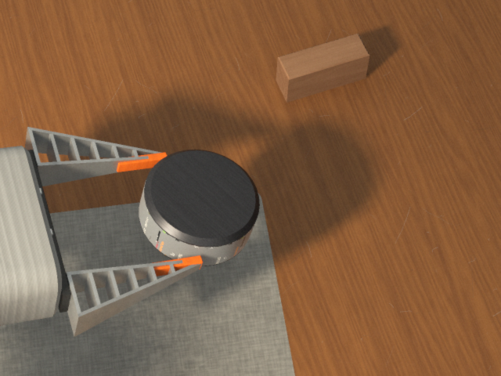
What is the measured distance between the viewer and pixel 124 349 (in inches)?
37.52

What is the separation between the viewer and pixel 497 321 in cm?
97.4

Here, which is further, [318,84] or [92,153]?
[318,84]

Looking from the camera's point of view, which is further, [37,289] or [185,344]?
[185,344]

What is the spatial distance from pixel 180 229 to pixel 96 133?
0.731 feet

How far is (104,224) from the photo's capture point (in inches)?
39.74

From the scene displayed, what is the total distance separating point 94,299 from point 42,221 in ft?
0.21

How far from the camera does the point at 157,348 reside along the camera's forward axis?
954mm

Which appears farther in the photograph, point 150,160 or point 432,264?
point 432,264

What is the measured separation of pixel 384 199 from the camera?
1029 millimetres

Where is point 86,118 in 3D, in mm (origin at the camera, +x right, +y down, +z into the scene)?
(-142, -60, 1063)

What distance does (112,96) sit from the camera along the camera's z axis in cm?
107.5

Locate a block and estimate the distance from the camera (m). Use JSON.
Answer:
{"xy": [322, 67], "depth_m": 1.053}

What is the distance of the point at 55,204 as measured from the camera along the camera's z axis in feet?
3.34

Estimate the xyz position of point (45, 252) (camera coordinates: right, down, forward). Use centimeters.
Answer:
(-13.6, 4.3, 81.3)

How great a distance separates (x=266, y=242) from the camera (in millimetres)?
1005

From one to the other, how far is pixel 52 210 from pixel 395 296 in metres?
0.29

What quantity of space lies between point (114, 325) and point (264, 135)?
0.708ft
